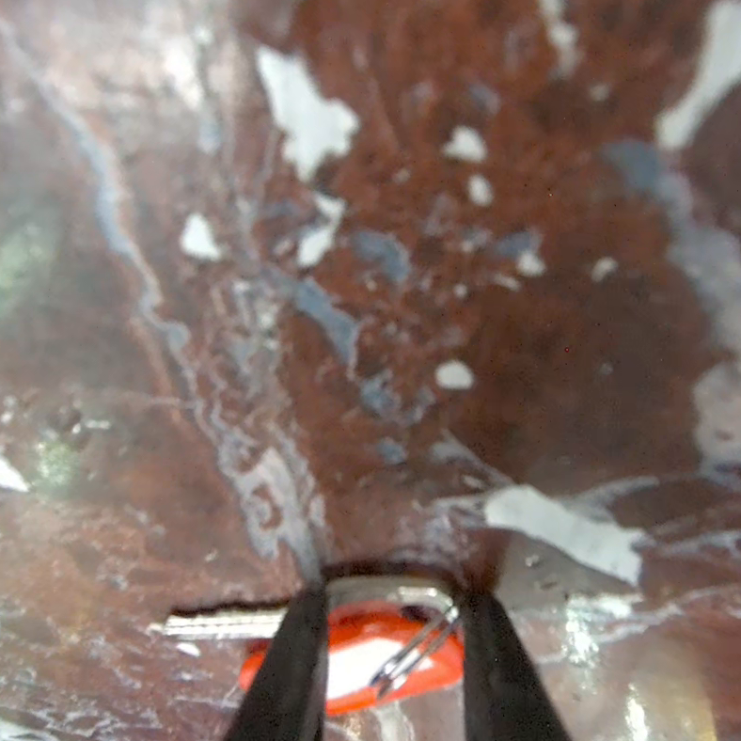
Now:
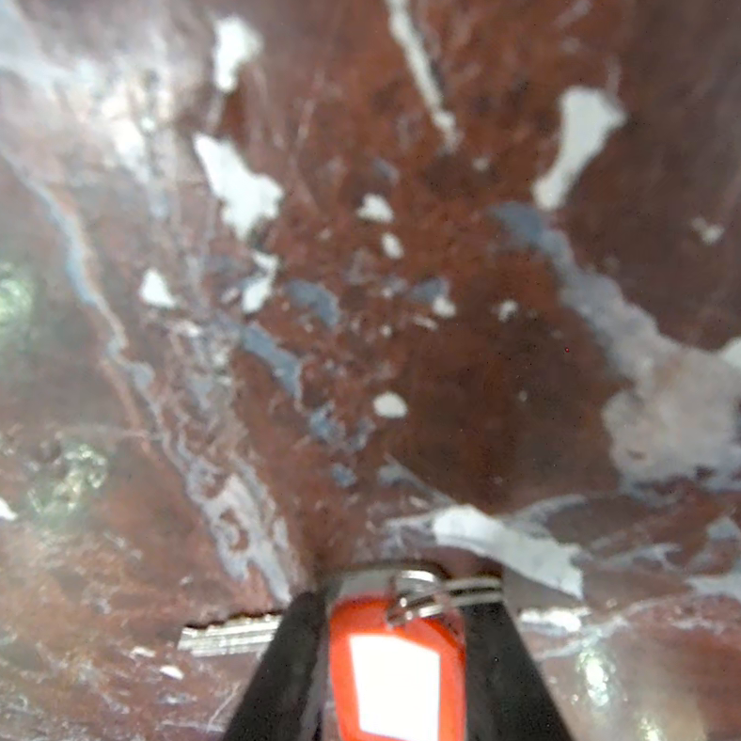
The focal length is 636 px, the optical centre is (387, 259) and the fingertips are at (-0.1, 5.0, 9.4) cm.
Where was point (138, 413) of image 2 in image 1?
[170, 378]
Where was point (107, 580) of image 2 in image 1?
[125, 556]
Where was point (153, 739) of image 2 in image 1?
[165, 713]
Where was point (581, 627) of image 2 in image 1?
[631, 614]
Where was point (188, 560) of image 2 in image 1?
[214, 537]
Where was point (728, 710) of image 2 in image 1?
out of view
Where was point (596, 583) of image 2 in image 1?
[654, 570]
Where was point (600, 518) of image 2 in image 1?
[670, 502]
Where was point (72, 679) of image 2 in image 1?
[83, 653]
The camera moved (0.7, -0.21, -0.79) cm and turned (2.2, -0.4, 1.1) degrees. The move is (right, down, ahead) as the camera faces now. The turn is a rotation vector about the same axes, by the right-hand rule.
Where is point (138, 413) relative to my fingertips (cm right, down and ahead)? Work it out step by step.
In image 1: (170, 378)
Lens distortion: small
With the camera's turn undone = (170, 378) rotated by (-2.2, 0.4, -1.1) degrees = (176, 407)
Parallax in x = 176 - 138 = 38 px
Pixels from centre = 176 - 387 = -211 px
Depth = (focal length * move right - pixels from centre * move ahead) / parallax = (636 * 0.7 - (-211) * (-0.79)) / 38 = (445.2 - 166.69) / 38 = 278.51 / 38 = 7.3 cm
Right of the camera = (x - centre x) * depth / focal length = (138 - 387) * 7.3 / 636 = -2.9 cm
Down from the camera = (y - centre y) * depth / focal length = (413 - 259) * 7.3 / 636 = 1.8 cm
Offset = (right, down, depth) - fingertips = (-2.9, 1.8, 7.3) - (-0.1, 5.0, 9.4) = (-2.8, -3.2, -2.1) cm
If I closed now, would that point be between the fingertips? no
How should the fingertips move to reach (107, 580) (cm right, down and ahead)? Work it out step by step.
In image 1: (125, 556)
Lens distortion: small
With the camera's turn undone = (125, 556) rotated by (-2.2, 0.4, -1.1) degrees = (131, 590)
Parallax in x = 131 - 107 = 24 px
Pixels from centre = 131 - 387 = -256 px
Depth = (focal length * move right - pixels from centre * move ahead) / parallax = (636 * 0.7 - (-256) * (-0.79)) / 24 = (445.2 - 202.24) / 24 = 242.96 / 24 = 10.1 cm
Right of the camera: about -4.4 cm
Down from the camera: about 4.8 cm
Offset = (right, down, depth) - fingertips = (-4.4, 4.8, 10.1) - (-0.1, 5.0, 9.4) = (-4.3, -0.2, 0.7) cm
If I closed now, would that point be between the fingertips? maybe
